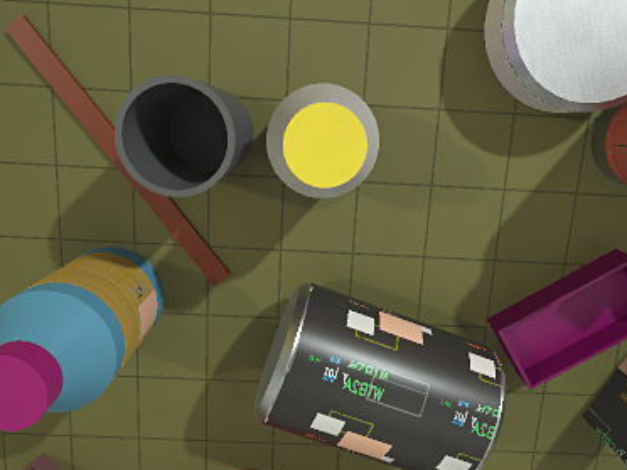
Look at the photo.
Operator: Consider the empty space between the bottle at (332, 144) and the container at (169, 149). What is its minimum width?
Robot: Roughly 1.2 cm
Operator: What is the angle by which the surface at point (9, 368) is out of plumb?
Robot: Roughly 90°
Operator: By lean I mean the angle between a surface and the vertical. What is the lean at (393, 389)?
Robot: Roughly 68°
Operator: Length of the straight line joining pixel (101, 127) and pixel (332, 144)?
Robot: Roughly 15.0 cm
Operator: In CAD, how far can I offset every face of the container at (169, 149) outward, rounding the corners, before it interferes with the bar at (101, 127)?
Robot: Roughly 1.6 cm
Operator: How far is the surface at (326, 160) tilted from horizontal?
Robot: Roughly 0°
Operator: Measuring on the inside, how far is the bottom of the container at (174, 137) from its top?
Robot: Roughly 7.4 cm
